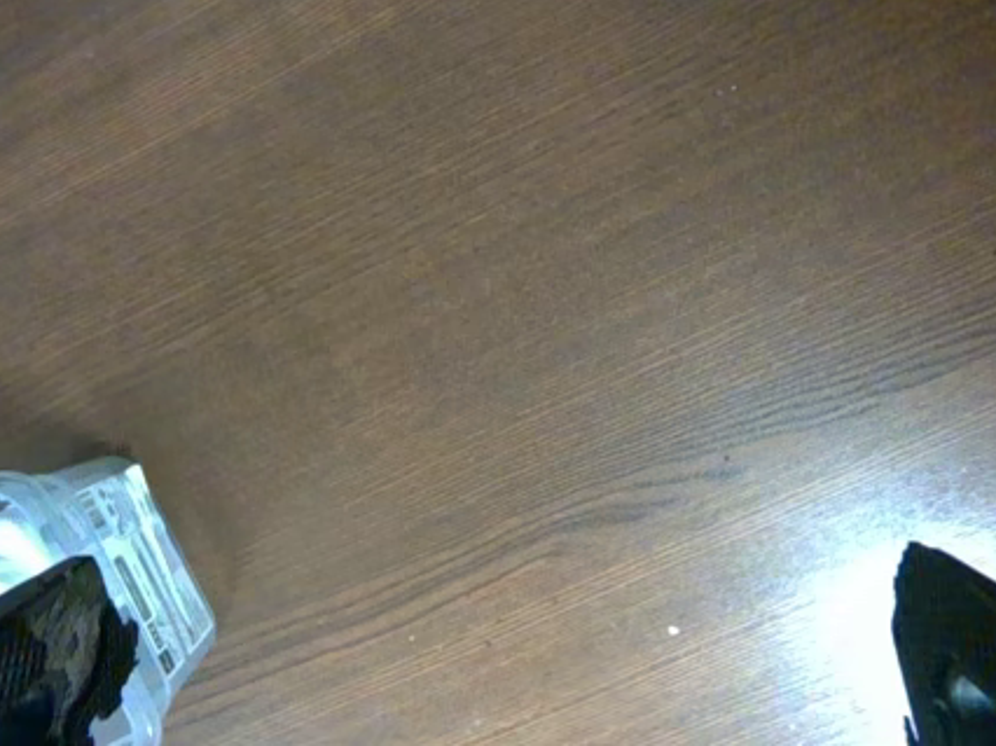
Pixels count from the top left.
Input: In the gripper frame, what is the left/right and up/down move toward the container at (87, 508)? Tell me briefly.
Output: You'd move 16.8 cm to the left and 13.8 cm down.
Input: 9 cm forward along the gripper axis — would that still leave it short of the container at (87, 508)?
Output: Yes
